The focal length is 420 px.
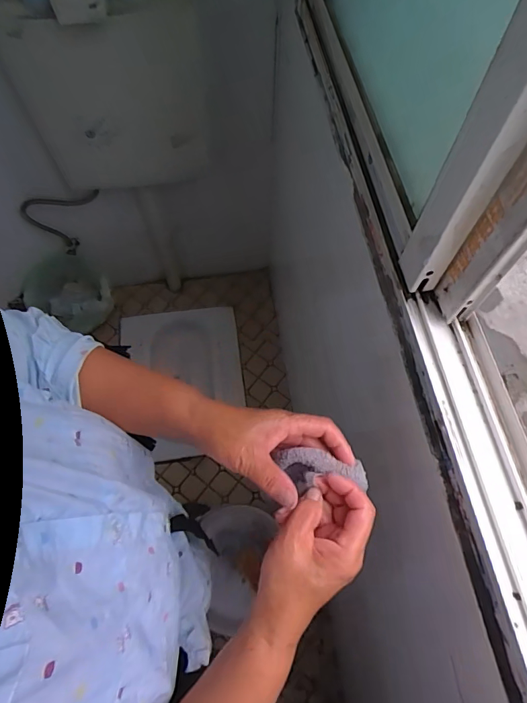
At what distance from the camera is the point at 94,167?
110.0 cm

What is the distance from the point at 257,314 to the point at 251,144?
64.2 centimetres

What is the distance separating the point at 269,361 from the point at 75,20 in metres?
1.074

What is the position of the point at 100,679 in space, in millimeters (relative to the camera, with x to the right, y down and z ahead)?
(-100, 202, 261)

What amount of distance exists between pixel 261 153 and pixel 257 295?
1.890ft

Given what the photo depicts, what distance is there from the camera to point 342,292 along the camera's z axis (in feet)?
5.084

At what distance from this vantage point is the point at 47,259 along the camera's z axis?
137.2 cm

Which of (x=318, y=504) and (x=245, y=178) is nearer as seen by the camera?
(x=318, y=504)

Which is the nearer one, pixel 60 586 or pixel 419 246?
pixel 60 586

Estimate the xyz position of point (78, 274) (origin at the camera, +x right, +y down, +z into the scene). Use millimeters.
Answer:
(-635, -265, 1460)

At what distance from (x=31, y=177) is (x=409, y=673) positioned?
1580 millimetres

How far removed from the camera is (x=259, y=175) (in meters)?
1.218

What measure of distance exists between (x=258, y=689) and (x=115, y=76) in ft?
3.510

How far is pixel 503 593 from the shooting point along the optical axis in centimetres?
34.6

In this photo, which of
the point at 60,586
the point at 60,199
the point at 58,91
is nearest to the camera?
the point at 60,586

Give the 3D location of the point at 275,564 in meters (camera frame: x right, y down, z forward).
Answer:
(0.009, 0.171, 0.341)

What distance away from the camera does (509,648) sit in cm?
33.6

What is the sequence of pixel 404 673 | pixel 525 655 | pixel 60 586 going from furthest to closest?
1. pixel 404 673
2. pixel 525 655
3. pixel 60 586

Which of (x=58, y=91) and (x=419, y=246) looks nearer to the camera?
(x=419, y=246)

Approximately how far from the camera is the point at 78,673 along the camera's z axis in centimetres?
24.4

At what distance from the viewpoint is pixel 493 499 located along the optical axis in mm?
380

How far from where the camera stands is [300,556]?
336 millimetres

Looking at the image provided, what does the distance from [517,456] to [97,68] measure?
1.023 m
